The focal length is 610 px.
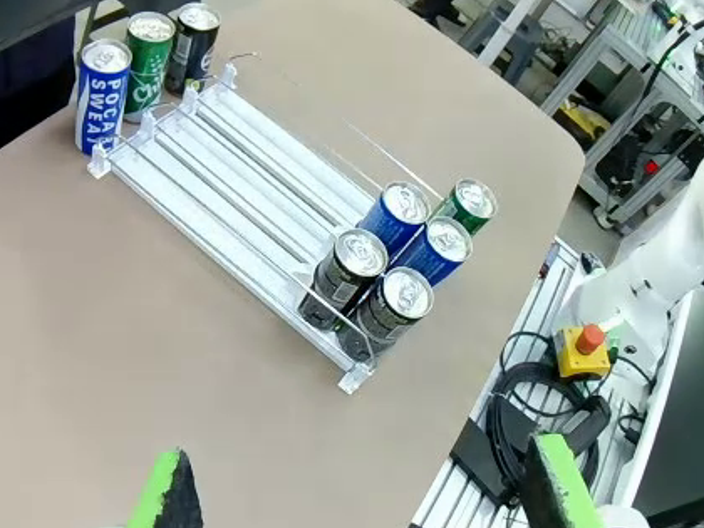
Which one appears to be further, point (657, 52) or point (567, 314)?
point (657, 52)

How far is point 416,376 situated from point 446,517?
23.1 centimetres

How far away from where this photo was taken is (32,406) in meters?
0.481

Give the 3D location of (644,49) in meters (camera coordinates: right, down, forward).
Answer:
(1.009, -0.737, 1.835)

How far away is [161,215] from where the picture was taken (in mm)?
635

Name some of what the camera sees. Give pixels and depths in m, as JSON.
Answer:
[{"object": "tan table", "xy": [31, 377], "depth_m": 0.493}]

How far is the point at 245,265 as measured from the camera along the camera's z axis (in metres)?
0.639

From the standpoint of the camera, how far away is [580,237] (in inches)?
96.60

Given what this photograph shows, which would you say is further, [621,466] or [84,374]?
[621,466]

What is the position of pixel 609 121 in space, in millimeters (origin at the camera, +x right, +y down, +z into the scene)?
(1175, -651, 2554)

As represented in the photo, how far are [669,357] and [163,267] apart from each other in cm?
90.0

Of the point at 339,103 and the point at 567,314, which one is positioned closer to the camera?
the point at 339,103

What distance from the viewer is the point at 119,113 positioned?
0.612 metres

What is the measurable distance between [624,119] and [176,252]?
2.008 m

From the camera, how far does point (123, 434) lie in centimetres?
50.4

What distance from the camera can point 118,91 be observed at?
0.580 metres

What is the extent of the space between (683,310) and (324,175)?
30.81 inches

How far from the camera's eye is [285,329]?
0.628 meters
